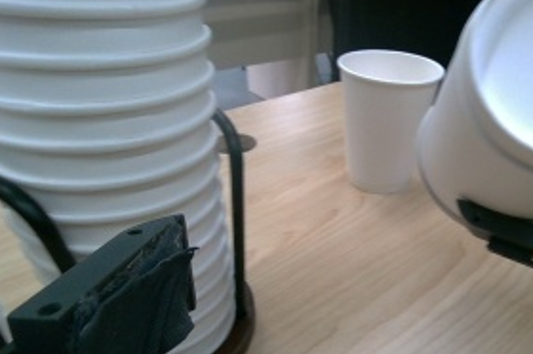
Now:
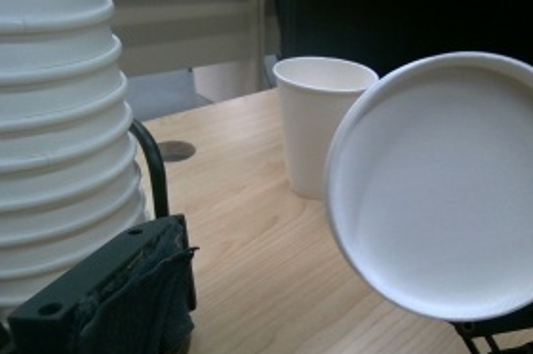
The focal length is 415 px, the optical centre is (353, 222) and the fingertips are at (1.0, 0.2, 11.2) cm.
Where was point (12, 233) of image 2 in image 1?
[108, 210]
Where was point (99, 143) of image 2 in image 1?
[188, 127]
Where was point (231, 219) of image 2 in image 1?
[292, 210]
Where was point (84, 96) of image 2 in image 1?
[177, 81]
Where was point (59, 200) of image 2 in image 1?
[151, 181]
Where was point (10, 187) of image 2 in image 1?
[110, 166]
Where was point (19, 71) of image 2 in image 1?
[126, 55]
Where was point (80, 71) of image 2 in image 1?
[177, 56]
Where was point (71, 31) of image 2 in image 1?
[171, 17]
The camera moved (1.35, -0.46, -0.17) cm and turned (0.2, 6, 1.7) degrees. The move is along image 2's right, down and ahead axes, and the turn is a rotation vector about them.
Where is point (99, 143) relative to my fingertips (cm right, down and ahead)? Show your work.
Same point in image 1: (188, 127)
Lens distortion: small
Without the rotation = (188, 127) rotated by (-0.2, -6, -1.7) degrees = (133, 130)
Disparity in x = 133 - 99 = 34 px
Pixels from centre = 133 - 353 = -220 px
Depth = (focal length * move right - pixels from centre * move ahead) / disparity = (415 * 1.35 - (-220) * (-0.17)) / 34 = (560.25 - 37.4) / 34 = 522.85 / 34 = 15.4 cm
Right of the camera = (x - centre x) * depth / focal length = (99 - 353) * 15.4 / 415 = -9.4 cm
Down from the camera = (y - centre y) * depth / focal length = (143 - 222) * 15.4 / 415 = -2.9 cm
Offset = (right, down, depth) - fingertips = (-9.4, -2.9, 15.4) - (1.0, 0.2, 11.2) = (-10.4, -3.1, 4.2) cm
Between the fingers? no
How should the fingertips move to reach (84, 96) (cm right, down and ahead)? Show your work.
Same point in image 1: (177, 81)
Lens distortion: small
Without the rotation = (177, 81) rotated by (-0.2, -6, -1.7) degrees = (119, 81)
Disparity in x = 119 - 84 = 35 px
Pixels from centre = 119 - 353 = -234 px
Depth = (focal length * move right - pixels from centre * move ahead) / disparity = (415 * 1.35 - (-234) * (-0.17)) / 35 = (560.25 - 39.78) / 35 = 520.47 / 35 = 14.9 cm
Right of the camera: about -9.8 cm
Down from the camera: about -4.6 cm
Offset = (right, down, depth) - fingertips = (-9.8, -4.6, 14.9) - (1.0, 0.2, 11.2) = (-10.8, -4.8, 3.7) cm
Between the fingers? no
